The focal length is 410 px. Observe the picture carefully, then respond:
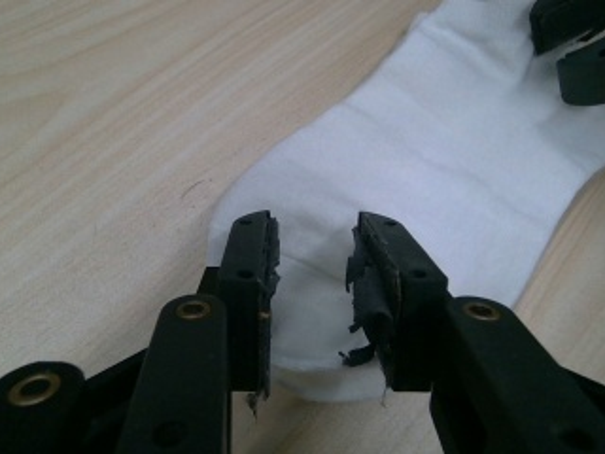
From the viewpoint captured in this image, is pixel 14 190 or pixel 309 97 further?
pixel 309 97

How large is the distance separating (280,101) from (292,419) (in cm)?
10.9

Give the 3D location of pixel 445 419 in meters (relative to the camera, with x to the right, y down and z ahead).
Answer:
(0.024, 0.032, 0.070)

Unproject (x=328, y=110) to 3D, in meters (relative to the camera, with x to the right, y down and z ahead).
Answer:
(0.009, -0.041, 0.146)

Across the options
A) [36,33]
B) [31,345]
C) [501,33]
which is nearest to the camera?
[31,345]

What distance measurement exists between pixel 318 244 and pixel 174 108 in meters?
0.08

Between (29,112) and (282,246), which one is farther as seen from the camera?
(29,112)

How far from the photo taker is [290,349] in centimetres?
9.7

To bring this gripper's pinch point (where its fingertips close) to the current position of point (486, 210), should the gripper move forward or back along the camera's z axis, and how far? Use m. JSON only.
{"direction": "forward", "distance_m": 0.023}

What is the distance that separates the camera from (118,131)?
136 mm

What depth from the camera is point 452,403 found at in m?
0.07

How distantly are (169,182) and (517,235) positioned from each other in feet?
0.37

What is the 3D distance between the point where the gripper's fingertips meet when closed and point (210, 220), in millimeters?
35

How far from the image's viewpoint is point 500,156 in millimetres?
150

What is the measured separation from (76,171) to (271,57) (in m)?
0.09

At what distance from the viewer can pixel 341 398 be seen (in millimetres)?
101

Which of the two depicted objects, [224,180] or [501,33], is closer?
[224,180]

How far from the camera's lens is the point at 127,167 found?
0.13 metres

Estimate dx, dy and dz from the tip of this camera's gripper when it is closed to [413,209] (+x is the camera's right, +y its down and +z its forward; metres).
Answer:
(0.030, -0.012, 0.015)

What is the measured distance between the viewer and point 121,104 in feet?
0.46

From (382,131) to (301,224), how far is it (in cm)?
5.1

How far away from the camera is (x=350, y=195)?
0.12m

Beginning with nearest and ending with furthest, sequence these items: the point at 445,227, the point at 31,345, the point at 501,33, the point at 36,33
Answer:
the point at 31,345 < the point at 445,227 < the point at 36,33 < the point at 501,33

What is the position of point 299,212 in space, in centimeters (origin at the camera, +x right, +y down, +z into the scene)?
(-0.1, -0.4, 11.5)

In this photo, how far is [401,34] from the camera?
0.599 feet

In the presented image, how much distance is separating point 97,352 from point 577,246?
0.521ft

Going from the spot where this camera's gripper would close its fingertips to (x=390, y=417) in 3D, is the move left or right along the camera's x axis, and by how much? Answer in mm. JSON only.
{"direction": "right", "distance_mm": 20}
